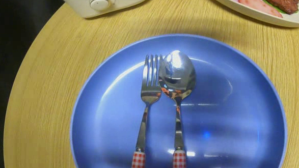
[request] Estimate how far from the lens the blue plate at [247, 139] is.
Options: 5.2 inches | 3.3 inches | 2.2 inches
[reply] 5.2 inches
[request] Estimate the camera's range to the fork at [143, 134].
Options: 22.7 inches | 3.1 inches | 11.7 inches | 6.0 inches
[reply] 6.0 inches
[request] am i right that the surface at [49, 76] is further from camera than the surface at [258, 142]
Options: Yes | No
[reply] Yes
